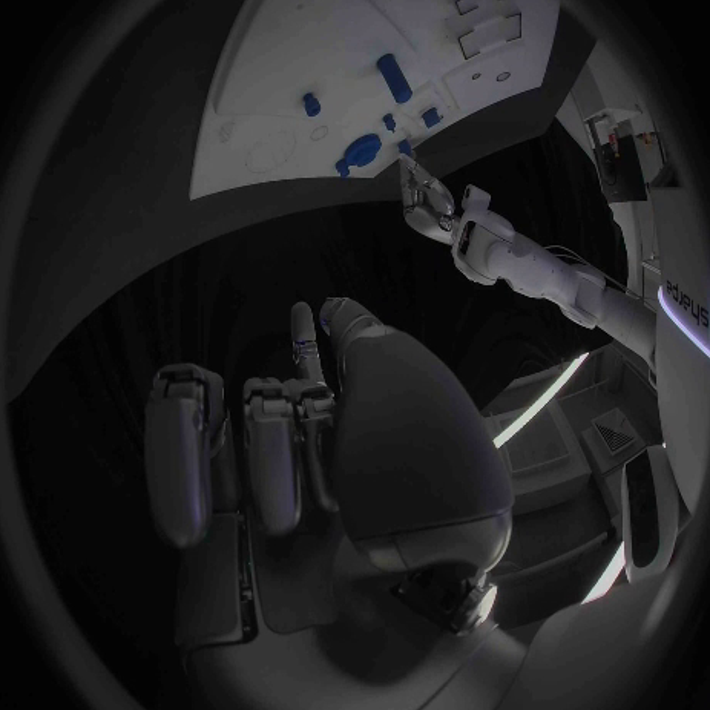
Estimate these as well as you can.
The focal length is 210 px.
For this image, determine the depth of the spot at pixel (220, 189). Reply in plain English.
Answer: The spot at pixel (220, 189) sits 18.3 centimetres from the camera.
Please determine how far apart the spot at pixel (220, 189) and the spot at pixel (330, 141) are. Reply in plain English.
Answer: The estimated distance from the spot at pixel (330, 141) to the spot at pixel (220, 189) is 14.6 centimetres.
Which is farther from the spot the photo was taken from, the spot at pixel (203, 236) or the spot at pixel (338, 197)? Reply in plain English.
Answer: In this photo, of the spot at pixel (203, 236) and the spot at pixel (338, 197), the more distant one is the spot at pixel (338, 197).
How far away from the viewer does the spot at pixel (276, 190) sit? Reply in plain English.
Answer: In this image, the depth of the spot at pixel (276, 190) is roughly 27.4 centimetres.
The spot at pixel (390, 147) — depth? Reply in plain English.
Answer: From the viewpoint of this photo, the spot at pixel (390, 147) is 29.4 centimetres away.
